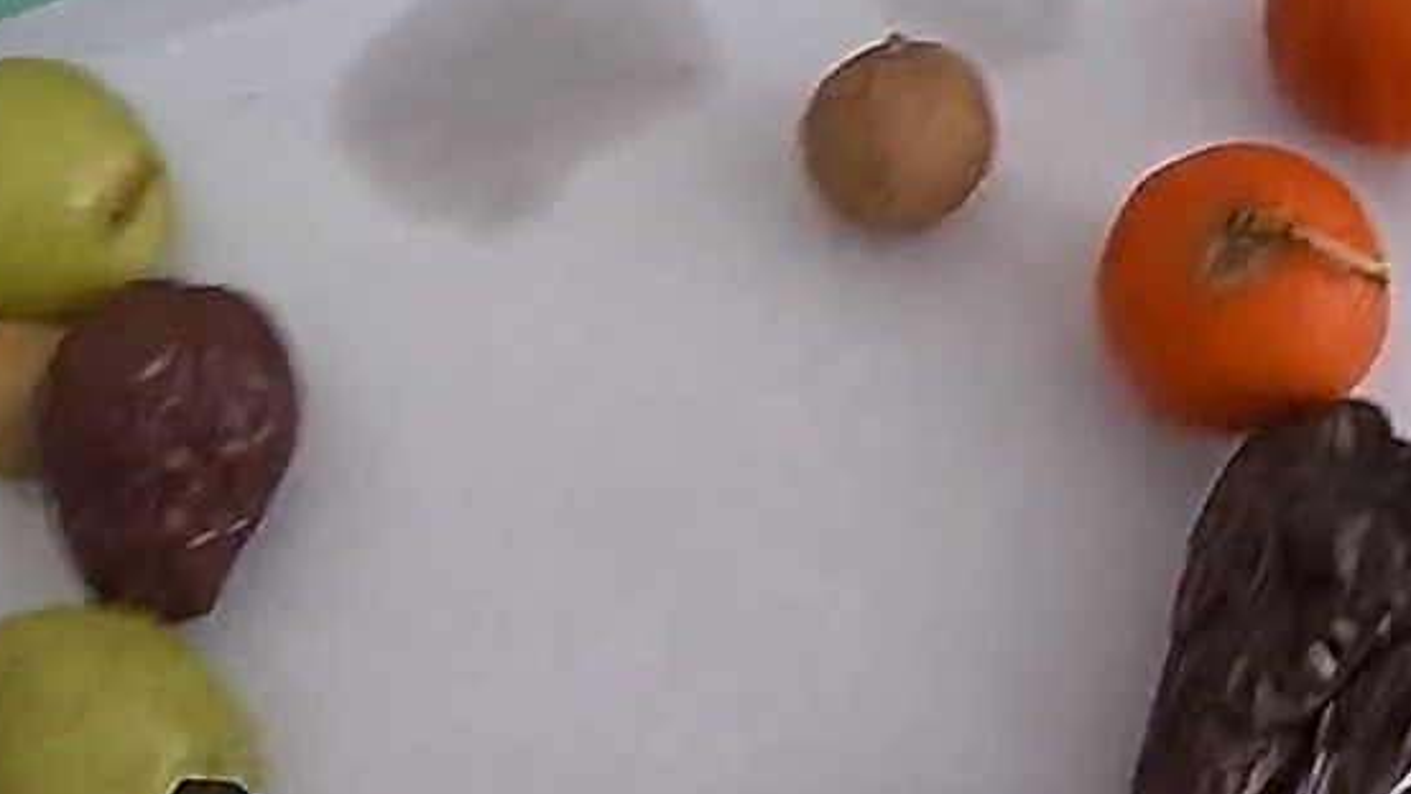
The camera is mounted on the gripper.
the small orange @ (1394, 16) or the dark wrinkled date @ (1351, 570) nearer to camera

The dark wrinkled date.

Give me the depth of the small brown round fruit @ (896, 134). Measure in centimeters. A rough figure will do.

19 cm, roughly.

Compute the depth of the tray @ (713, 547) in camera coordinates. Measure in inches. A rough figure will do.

8 in from the camera.

